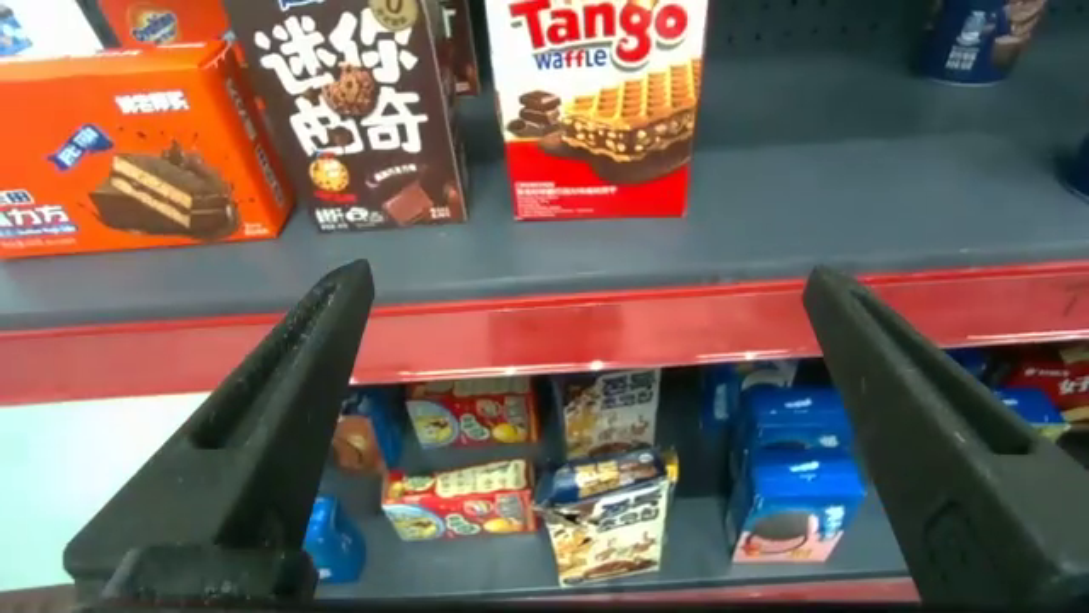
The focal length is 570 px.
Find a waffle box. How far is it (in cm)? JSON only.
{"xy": [599, 103], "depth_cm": 27.8}
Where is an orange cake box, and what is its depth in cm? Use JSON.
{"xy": [119, 145], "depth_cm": 28.7}
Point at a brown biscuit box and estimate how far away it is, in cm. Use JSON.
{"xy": [351, 111], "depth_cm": 27.7}
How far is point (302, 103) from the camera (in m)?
0.28
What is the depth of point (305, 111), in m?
0.28
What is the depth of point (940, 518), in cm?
8.3
